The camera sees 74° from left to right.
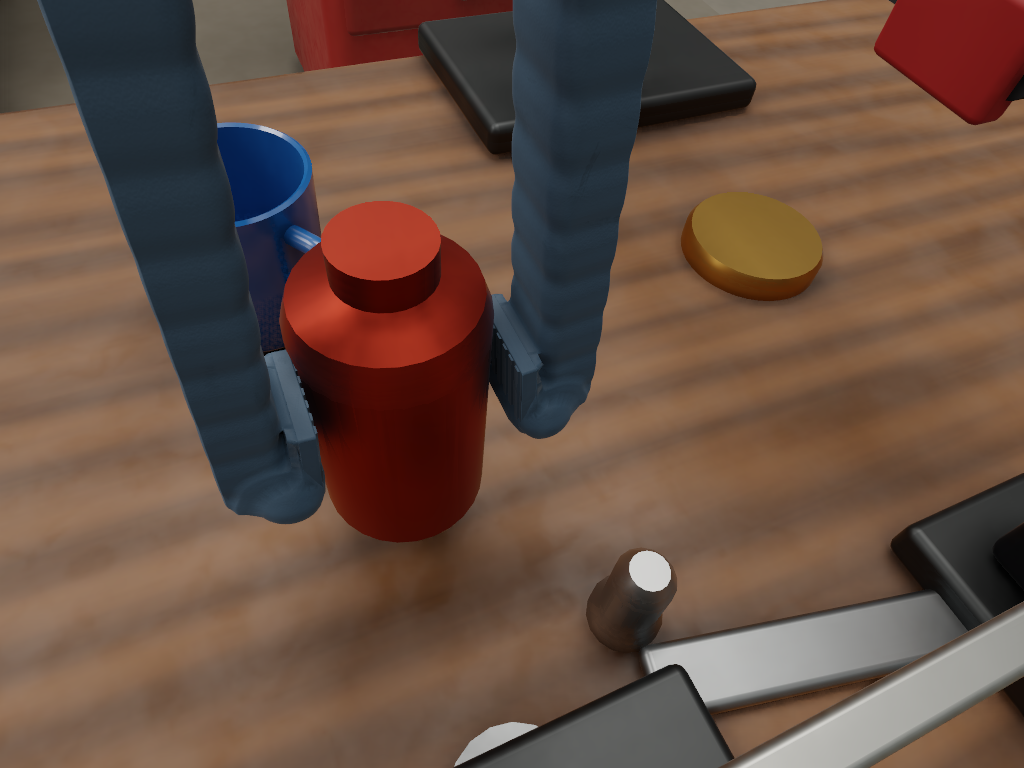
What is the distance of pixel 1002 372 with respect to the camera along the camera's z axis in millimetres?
453

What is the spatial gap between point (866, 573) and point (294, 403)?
12.04 inches

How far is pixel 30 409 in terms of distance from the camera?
37.6 cm

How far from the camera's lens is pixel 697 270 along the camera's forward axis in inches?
19.13

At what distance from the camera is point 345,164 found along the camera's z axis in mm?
529

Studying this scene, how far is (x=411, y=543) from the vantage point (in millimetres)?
347

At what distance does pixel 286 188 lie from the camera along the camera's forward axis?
15.98 inches

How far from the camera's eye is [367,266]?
0.659 ft

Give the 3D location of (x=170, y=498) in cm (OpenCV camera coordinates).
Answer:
(-17.5, 5.9, 35.1)

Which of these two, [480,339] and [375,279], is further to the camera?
[480,339]

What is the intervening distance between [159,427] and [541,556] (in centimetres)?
22.0

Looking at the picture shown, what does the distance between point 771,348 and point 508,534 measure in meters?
0.22

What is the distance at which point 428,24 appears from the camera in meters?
0.62

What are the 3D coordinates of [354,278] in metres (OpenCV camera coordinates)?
(-0.046, -0.031, 0.199)

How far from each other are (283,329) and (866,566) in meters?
0.32

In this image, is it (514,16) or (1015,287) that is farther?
(1015,287)

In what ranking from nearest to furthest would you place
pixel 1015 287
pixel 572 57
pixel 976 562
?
pixel 572 57 < pixel 976 562 < pixel 1015 287

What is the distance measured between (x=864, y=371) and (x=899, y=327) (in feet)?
0.18

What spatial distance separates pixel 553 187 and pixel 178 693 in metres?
0.27

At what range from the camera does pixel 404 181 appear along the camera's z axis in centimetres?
52.3

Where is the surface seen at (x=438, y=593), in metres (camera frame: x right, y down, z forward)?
(-0.036, 0.102, 0.333)

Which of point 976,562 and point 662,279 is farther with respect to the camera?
point 662,279

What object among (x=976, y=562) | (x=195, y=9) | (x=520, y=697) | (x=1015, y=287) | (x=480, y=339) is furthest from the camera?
(x=195, y=9)
